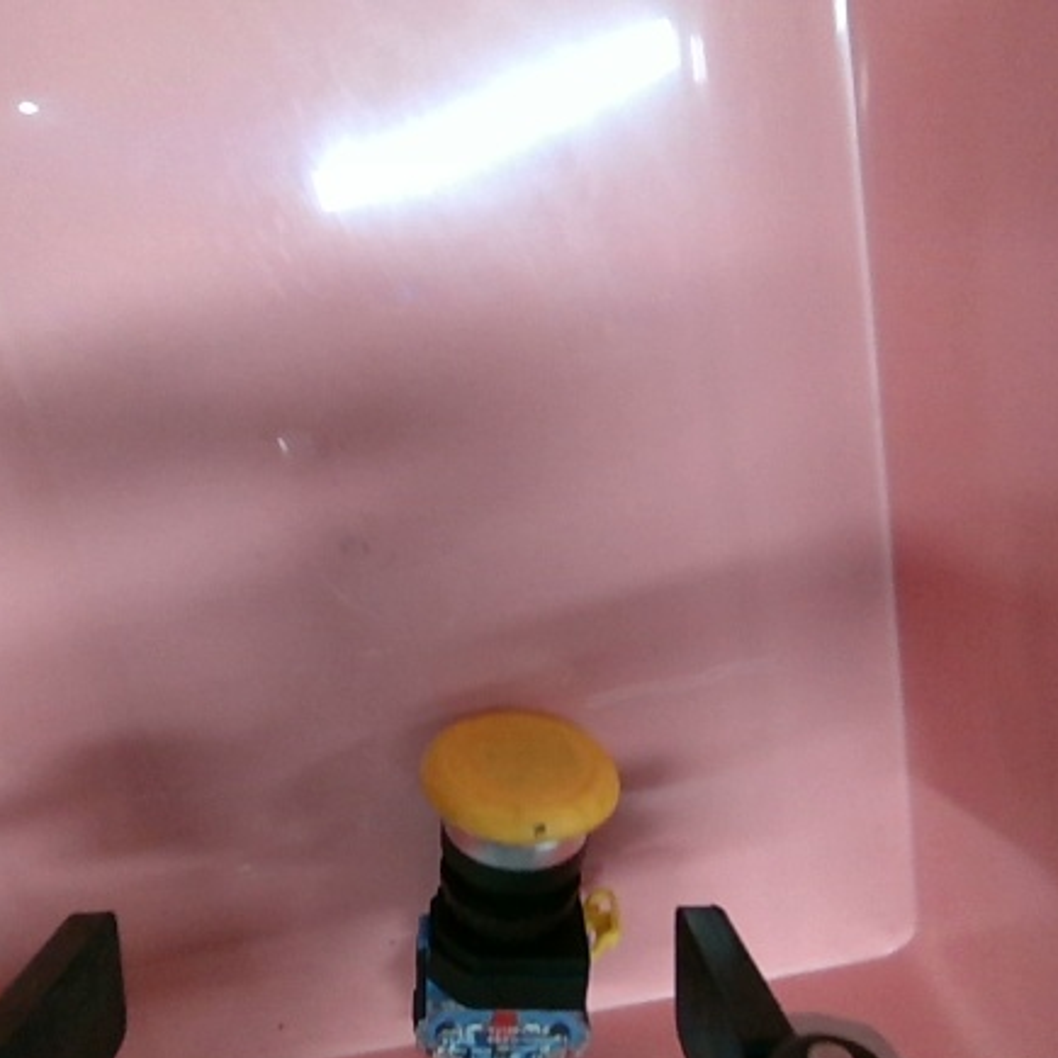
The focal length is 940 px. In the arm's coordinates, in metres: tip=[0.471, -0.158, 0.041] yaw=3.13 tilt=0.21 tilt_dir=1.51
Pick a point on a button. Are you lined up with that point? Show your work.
Button: at (511, 913)
Where the gripper would land: (414, 780)
Gap right in the image ≈ 0.020 m
Gap up in the image ≈ -0.014 m
Image right, in the arm's axes = (cos(yaw), sin(yaw)) = (cos(3.13), sin(3.13)) = (-1.000, 0.012)
Image up, in the arm's axes = (-sin(yaw), cos(yaw)) = (-0.012, -1.000)
Move = gap right × image right + gap up × image up = 0.020 × (-1.000, 0.012) + (-0.014) × (-0.012, -1.000) = (-0.020, 0.014) m
Goal = tip + move = (0.471, -0.158) + (-0.020, 0.014) = (0.451, -0.144) m
Distance to move = √((-0.020)² + 0.014²) = 0.024 m
Lined up (within 0.02 m)? 0.024 ≥ 0.02, so no
